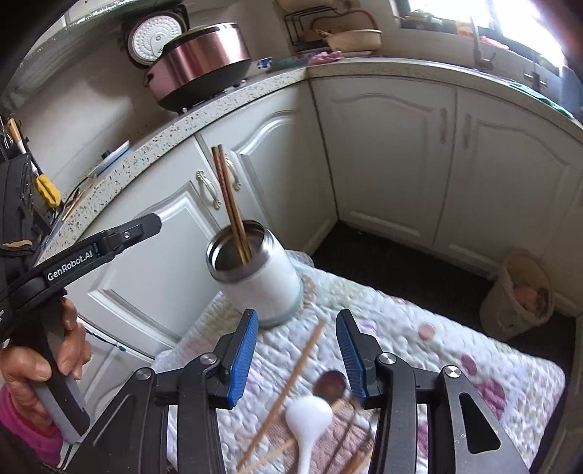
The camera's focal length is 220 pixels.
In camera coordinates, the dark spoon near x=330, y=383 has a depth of 23 cm.
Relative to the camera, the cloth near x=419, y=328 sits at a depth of 25 cm.
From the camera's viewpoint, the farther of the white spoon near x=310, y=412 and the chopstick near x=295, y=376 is the chopstick.
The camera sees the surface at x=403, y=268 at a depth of 86 cm.
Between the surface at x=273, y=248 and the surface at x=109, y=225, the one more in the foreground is the surface at x=273, y=248.
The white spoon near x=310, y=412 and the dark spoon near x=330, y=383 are 4 cm apart.
